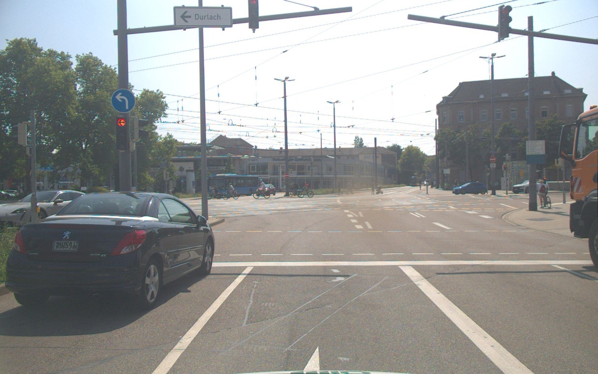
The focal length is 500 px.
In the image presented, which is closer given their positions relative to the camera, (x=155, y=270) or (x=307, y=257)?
(x=155, y=270)

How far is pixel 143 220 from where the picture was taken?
20.7ft

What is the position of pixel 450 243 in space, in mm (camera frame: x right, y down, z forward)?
(3969, 1537, 13593)

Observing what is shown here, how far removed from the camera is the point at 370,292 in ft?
24.0

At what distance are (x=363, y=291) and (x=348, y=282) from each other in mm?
691

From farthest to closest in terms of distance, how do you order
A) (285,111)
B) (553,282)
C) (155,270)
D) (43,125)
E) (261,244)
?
(43,125) > (285,111) > (261,244) > (553,282) > (155,270)

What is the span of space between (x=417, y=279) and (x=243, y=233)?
350 inches

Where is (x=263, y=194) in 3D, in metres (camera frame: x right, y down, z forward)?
(-4.38, 1.09, 54.72)

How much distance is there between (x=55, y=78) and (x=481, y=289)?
63225mm

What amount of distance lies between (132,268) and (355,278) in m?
3.70

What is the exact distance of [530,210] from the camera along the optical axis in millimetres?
27665

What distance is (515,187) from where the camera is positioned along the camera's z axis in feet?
206

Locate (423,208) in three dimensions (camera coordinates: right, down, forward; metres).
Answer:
(7.12, 1.41, 29.99)

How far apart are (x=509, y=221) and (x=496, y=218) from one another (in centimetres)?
195

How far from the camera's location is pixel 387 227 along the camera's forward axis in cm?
1898

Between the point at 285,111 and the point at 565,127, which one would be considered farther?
the point at 285,111

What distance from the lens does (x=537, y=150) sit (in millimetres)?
28170

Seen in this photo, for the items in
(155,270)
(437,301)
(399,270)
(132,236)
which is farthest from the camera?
(399,270)

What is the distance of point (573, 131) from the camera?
1008 cm

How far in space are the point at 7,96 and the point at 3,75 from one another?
8.36ft

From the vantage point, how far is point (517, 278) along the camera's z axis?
8.45 metres

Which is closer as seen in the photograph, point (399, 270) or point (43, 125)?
point (399, 270)

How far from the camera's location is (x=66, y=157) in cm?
6816
